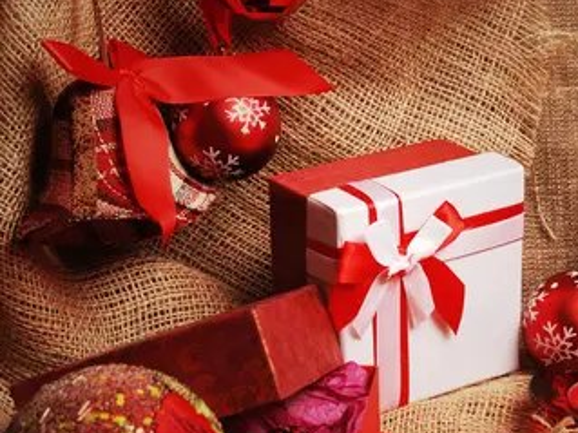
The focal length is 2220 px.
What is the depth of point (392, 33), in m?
1.206
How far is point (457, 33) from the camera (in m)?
1.222
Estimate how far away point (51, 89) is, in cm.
112.5
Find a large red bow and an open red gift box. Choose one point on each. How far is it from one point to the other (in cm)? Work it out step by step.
Large red bow: at (178, 87), depth ≈ 111.1 cm
Open red gift box: at (261, 379), depth ≈ 101.9 cm
Offset in the image plane ≈ 14.5 cm
Depth offset = 111.1 - 101.9 = 9.2 cm
Straight-line distance = √(offset in the image plane² + depth offset²) = √(14.5² + 9.2²) = 17.2 cm
